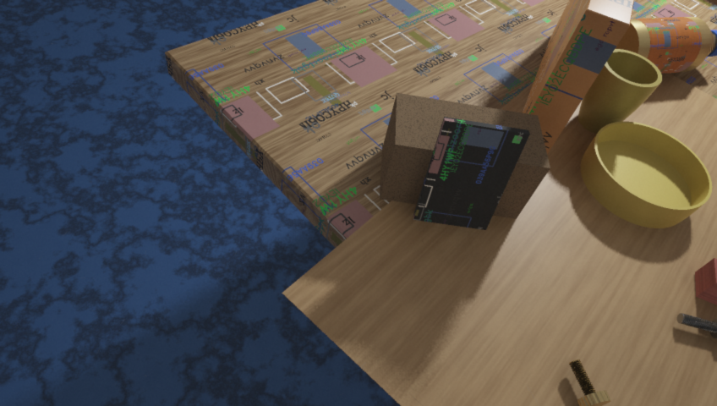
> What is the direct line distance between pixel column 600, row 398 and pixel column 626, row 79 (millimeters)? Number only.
282
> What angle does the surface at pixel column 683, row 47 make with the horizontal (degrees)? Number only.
58
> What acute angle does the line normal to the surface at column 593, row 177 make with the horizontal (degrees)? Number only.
4
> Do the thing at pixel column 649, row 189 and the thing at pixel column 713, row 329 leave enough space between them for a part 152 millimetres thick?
no
